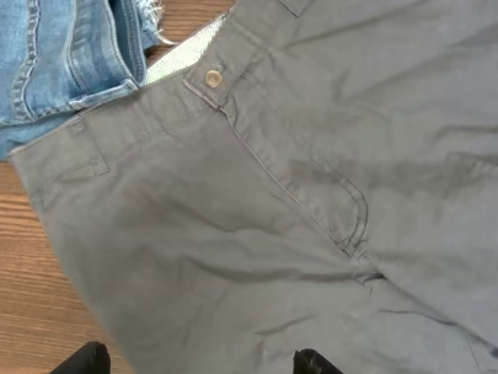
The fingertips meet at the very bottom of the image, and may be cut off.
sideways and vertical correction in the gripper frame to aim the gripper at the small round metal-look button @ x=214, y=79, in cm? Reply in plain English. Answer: Go 1.0 centimetres to the right and 3.0 centimetres up.
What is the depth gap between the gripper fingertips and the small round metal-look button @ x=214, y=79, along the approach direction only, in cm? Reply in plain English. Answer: Roughly 30.1 centimetres ahead of the tips.
